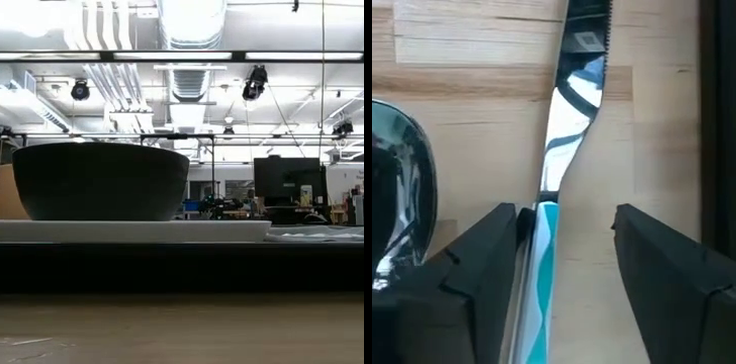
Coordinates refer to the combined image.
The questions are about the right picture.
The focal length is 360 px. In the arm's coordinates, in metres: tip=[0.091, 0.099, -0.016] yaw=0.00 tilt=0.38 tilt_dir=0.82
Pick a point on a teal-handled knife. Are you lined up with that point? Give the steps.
Teal-handled knife: pixel (572, 108)
Spot straight below the gripper: (568, 222)
Gap right in the image ~ 0.000 m
Gap up in the image ~ 0.035 m
Image right, in the arm's axes = (cos(yaw), sin(yaw)) = (cos(0.00), sin(0.00)) = (1.000, 0.000)
Image up, in the arm's axes = (-sin(yaw), cos(yaw)) = (0.000, 1.000)
Move = gap right * image right + gap up * image up = 0.000 * (1.000, 0.000) + 0.035 * (0.000, 1.000) = (0.000, 0.035) m
New position = tip + move = (0.091, 0.099) + (0.000, 0.035) = (0.091, 0.134) m
Distance to move = sqrt(0.000**2 + 0.035**2) = 0.035 m
Lined up (within 0.02 m)? 0.035 >= 0.02, so no
